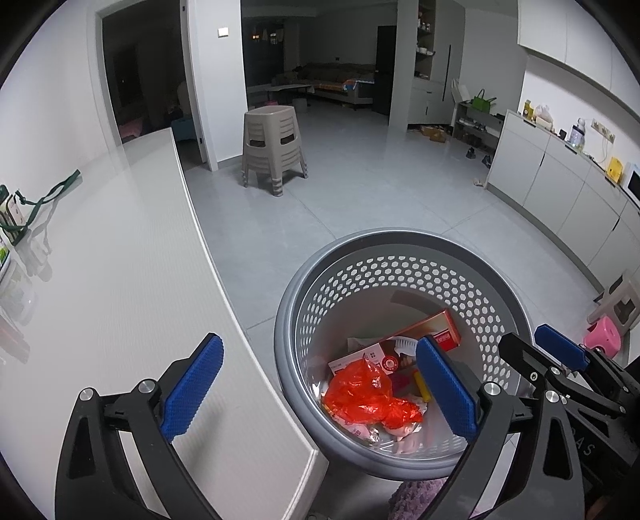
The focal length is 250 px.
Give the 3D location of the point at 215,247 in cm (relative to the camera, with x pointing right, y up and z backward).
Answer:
(-60.0, 11.7, -131.1)

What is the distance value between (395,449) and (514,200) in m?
2.275

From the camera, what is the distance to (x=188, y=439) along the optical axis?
112mm

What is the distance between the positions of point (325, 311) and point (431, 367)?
0.696ft

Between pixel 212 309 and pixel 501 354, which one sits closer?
pixel 501 354

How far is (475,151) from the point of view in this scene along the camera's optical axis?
2631 mm

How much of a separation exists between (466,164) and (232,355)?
2.993 metres

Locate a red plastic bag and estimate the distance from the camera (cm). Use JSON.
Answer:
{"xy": [366, 394], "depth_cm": 28.4}

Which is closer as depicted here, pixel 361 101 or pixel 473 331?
pixel 473 331

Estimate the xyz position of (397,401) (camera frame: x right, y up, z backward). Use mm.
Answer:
(110, -190, -301)

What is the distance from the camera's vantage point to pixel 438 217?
1523 mm

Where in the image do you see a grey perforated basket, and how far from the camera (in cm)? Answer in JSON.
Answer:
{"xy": [400, 248], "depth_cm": 29.2}

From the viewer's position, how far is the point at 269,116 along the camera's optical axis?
127.0 cm

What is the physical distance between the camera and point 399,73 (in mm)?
2352

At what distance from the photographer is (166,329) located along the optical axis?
0.545 ft

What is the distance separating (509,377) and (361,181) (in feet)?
5.983

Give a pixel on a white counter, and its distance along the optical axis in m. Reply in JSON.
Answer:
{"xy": [120, 280], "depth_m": 0.199}

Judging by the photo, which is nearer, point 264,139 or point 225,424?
point 225,424

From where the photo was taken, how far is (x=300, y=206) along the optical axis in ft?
5.135

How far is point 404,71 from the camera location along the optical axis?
7.471 feet
